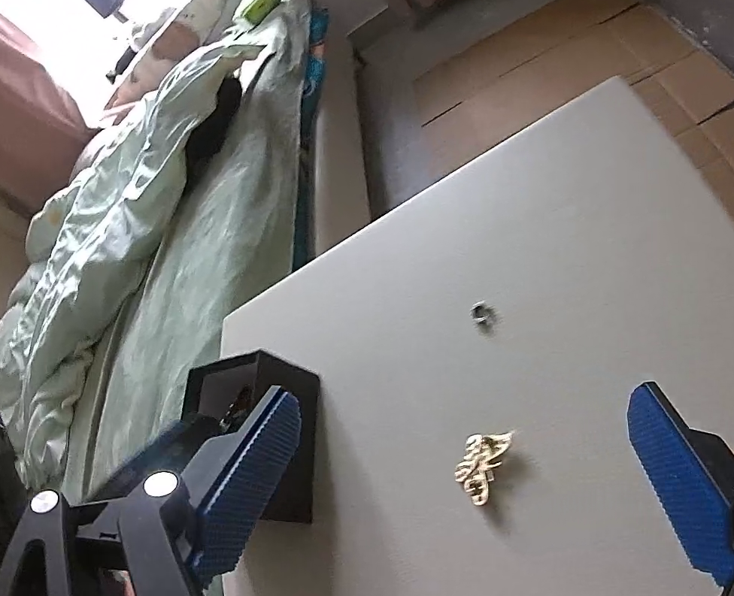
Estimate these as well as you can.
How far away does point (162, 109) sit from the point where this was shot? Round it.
80 centimetres
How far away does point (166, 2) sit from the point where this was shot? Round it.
183 centimetres
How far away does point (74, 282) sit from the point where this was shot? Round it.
83 centimetres
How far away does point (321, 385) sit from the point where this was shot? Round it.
36 centimetres
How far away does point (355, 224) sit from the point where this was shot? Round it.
91 centimetres
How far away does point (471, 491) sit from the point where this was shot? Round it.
24 centimetres
